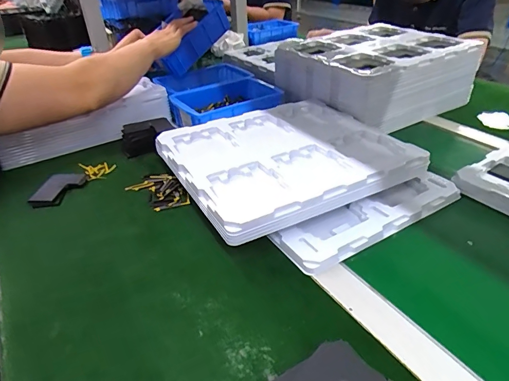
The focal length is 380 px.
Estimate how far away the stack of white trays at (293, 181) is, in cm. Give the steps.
Opposite edges: (211, 225), (419, 147)
True size ≈ 34.1 cm
Size in pixels = sqrt((419 - 211)^2 + (225 - 147)^2) = 222 px
Depth = focal length * true size / size in pixels = 380 * 34.1 / 222 = 58.4 cm
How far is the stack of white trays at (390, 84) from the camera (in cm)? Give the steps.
Opposite edges: (274, 57), (470, 94)
True size ≈ 43.4 cm
Size in pixels = sqrt((470 - 274)^2 + (94 - 57)^2) = 199 px
Depth = focal length * true size / size in pixels = 380 * 43.4 / 199 = 82.9 cm
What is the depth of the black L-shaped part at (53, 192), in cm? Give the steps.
Opposite edges: (33, 207), (77, 173)
True size ≈ 8.6 cm
Size in pixels = sqrt((77 - 33)^2 + (207 - 173)^2) = 56 px
Depth = focal length * true size / size in pixels = 380 * 8.6 / 56 = 58.4 cm
